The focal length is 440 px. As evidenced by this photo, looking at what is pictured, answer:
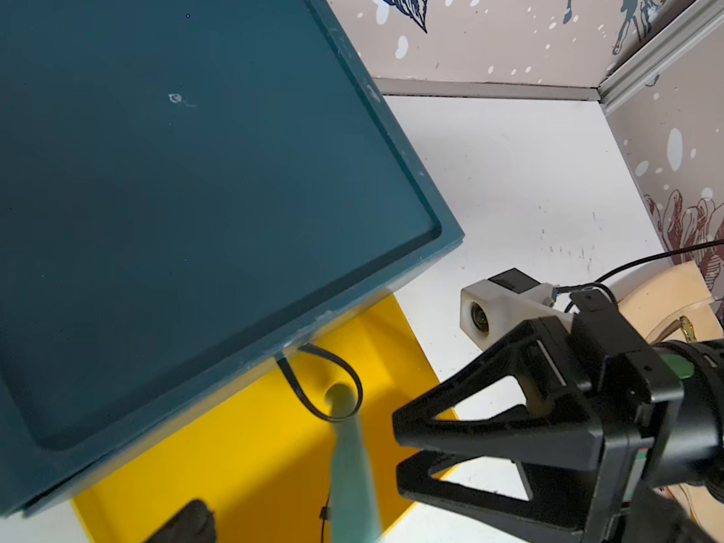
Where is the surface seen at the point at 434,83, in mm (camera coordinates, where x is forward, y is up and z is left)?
(601, 247, -105)

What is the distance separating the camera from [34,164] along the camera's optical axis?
6.30 inches

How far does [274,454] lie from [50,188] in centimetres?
19.4

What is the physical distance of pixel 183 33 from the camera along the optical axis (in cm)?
19.6

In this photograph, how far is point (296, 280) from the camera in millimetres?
179

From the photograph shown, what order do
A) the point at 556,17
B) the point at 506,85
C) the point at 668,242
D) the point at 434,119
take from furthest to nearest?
the point at 668,242 → the point at 506,85 → the point at 556,17 → the point at 434,119

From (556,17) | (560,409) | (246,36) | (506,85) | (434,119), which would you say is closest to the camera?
(560,409)

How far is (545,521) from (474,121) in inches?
20.55

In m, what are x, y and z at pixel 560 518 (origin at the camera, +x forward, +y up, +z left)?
(0.141, -0.078, -0.068)

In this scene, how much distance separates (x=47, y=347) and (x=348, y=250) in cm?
10.3

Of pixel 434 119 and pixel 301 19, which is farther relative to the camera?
pixel 434 119

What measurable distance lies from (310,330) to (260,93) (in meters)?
0.10

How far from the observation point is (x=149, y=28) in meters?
0.19

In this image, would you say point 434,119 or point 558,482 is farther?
point 434,119

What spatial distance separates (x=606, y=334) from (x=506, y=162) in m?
0.47

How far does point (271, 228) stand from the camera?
0.599ft

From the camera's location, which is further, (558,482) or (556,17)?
(556,17)

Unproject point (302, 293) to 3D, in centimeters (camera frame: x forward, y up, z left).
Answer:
(17.8, -0.8, 2.2)

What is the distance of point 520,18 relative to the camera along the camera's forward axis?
57.2cm

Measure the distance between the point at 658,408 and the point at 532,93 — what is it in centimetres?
65.1

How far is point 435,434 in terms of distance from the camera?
16.9cm

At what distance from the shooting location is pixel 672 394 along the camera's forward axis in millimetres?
130

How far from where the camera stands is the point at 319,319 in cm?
17.7
